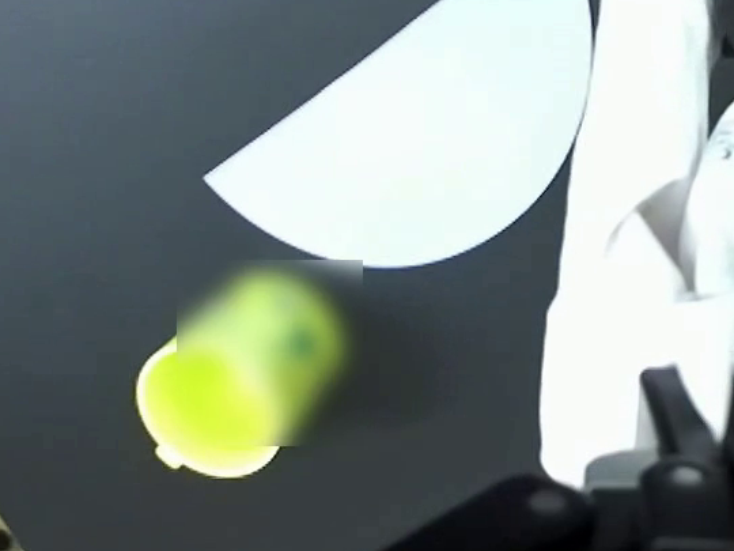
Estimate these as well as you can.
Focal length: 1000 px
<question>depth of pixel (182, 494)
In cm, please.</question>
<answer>74 cm</answer>
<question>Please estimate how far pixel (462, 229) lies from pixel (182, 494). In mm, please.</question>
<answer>308 mm</answer>
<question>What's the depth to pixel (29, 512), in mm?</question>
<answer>796 mm</answer>
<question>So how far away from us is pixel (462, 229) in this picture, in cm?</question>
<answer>58 cm</answer>
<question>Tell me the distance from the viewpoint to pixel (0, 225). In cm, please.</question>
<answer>69 cm</answer>
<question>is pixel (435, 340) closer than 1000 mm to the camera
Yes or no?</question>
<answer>Yes</answer>
